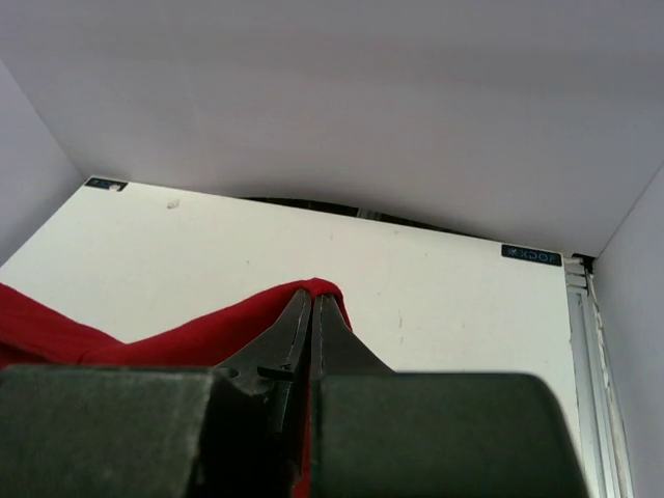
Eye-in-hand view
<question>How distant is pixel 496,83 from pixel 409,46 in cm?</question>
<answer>about 14.0 cm</answer>
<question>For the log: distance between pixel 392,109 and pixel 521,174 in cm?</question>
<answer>about 24.8 cm</answer>
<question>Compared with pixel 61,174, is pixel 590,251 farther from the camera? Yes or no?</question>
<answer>no</answer>
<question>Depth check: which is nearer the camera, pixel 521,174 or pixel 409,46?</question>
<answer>pixel 409,46</answer>
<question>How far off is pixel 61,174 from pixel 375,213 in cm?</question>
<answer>about 76.0 cm</answer>
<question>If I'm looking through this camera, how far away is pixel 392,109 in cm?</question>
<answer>about 68.3 cm</answer>
